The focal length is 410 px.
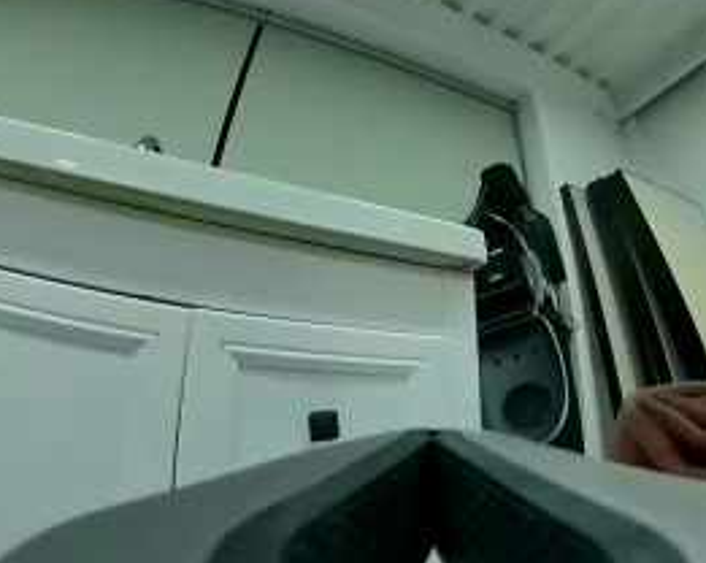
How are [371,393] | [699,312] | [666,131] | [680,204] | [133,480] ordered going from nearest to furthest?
[133,480], [371,393], [699,312], [680,204], [666,131]

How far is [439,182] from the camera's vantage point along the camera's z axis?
2078 millimetres

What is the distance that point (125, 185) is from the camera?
396 mm

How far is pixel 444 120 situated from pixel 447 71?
347mm

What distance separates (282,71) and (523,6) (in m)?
1.502

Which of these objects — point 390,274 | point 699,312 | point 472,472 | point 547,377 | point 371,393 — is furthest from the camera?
point 699,312

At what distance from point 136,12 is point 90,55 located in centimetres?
37.2

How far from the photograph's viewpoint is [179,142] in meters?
1.703

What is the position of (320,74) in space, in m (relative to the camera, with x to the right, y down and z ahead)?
(-0.202, -1.113, 2.043)

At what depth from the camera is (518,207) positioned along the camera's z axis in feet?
4.927

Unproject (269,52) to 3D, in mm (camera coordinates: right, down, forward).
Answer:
(-483, -1208, 1984)

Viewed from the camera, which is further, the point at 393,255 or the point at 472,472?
the point at 393,255

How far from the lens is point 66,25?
1.650 m

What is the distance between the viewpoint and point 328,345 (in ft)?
1.485

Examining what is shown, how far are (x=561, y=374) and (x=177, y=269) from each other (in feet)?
3.844

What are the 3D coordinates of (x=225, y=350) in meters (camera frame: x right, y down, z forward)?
(-0.130, 0.071, 0.418)

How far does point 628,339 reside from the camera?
1.647m

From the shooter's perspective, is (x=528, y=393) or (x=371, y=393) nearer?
(x=371, y=393)

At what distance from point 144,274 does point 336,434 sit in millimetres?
257

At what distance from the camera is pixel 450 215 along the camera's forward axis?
2.045m

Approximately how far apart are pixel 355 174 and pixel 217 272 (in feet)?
5.194

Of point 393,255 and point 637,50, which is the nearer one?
point 393,255

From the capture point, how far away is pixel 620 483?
0.232 ft
